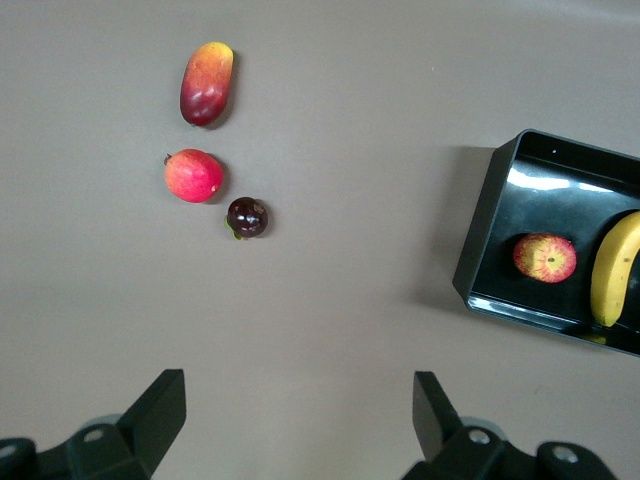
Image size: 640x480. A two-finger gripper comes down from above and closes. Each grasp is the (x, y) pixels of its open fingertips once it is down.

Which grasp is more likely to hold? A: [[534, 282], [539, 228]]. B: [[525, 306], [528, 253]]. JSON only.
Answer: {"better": "A", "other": "finger_hits_object"}

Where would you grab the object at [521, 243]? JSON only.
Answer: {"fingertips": [[530, 283], [552, 227]]}

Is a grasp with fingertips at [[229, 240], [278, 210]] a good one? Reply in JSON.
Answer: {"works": true}

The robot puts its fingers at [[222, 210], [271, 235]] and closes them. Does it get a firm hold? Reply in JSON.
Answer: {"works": true}

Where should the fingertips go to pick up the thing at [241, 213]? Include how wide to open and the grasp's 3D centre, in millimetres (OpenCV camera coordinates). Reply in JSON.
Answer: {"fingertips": [[242, 190], [256, 242]], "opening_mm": 80, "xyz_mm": [-112, -42, 588]}

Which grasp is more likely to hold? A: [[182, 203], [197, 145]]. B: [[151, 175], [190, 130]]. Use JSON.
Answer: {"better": "A", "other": "slips"}

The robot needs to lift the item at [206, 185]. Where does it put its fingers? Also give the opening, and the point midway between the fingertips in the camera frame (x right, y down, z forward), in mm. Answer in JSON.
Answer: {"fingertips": [[193, 207], [198, 146]], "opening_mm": 90, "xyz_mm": [-188, -99, 570]}

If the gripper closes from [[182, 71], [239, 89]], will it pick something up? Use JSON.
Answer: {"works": true}

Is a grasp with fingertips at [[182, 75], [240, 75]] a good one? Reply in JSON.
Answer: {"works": true}

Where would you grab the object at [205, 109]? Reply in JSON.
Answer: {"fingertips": [[180, 82], [238, 85]]}

